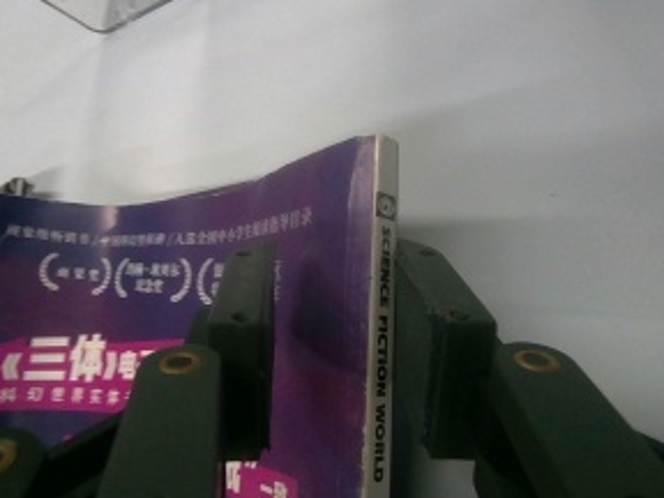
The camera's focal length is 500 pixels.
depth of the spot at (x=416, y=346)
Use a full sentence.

Seen from the camera, the spot at (x=416, y=346) lies at a depth of 0.08 metres.

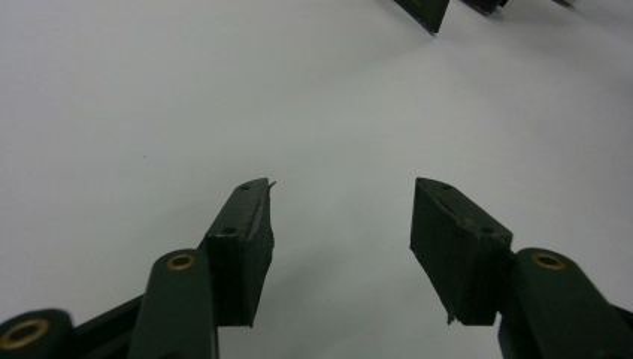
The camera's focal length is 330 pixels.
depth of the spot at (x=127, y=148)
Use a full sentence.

Seen from the camera, the spot at (x=127, y=148) lies at a depth of 0.14 metres.

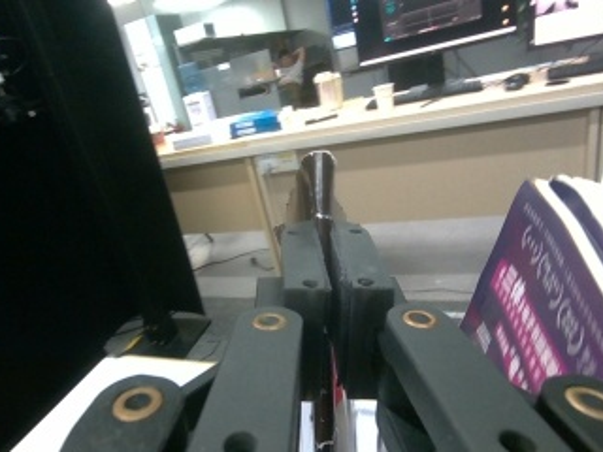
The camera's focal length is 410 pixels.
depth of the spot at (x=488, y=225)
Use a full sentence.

Seen from the camera, the spot at (x=488, y=225) lies at a depth of 2.08 metres.

